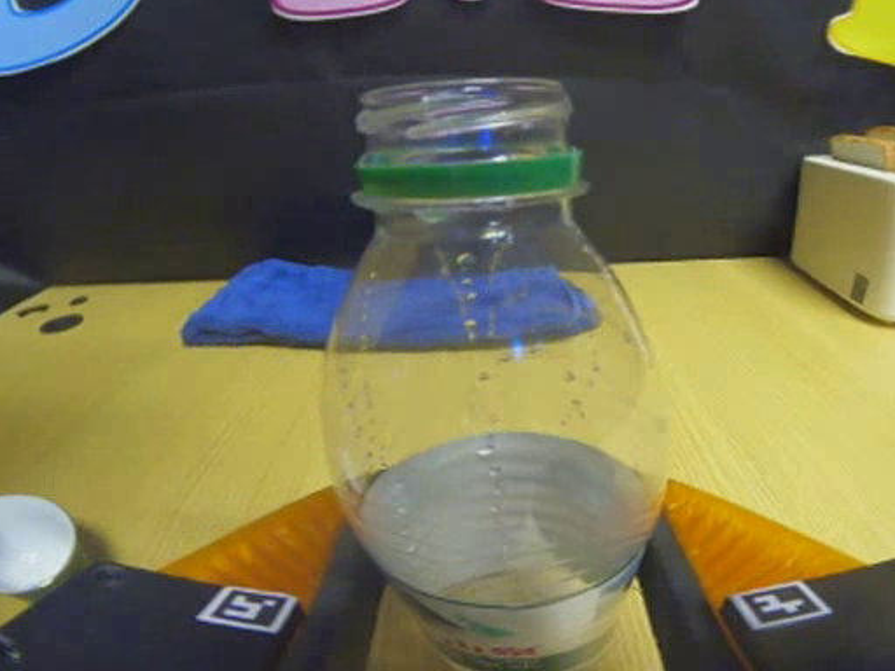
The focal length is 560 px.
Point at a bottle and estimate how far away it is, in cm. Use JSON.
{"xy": [492, 376], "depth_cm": 8.3}
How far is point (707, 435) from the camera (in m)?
0.304
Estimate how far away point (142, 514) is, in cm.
25.1
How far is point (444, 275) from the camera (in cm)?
8.4
